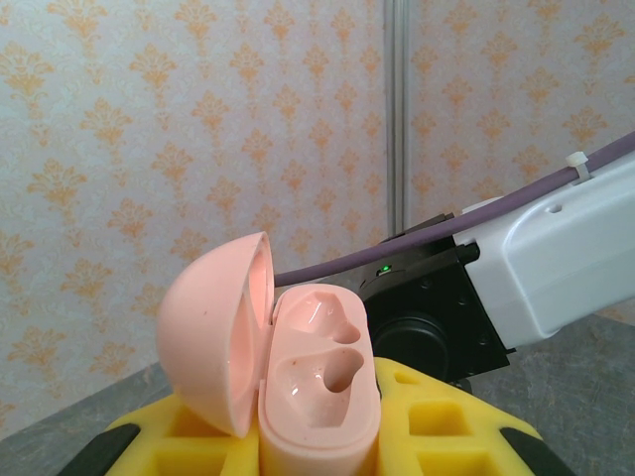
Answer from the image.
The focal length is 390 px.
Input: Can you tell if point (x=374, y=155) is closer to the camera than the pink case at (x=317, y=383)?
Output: no
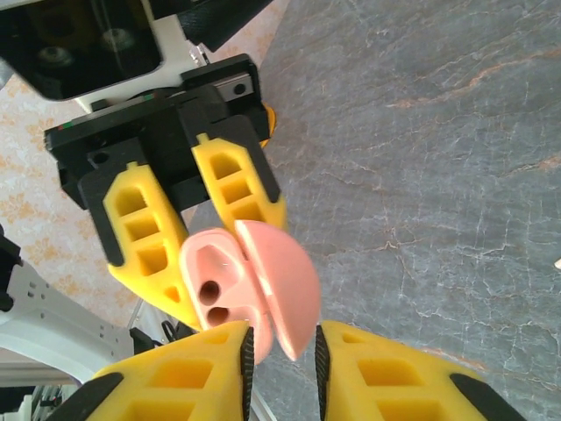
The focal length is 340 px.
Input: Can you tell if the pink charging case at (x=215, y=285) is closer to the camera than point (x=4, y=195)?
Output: yes
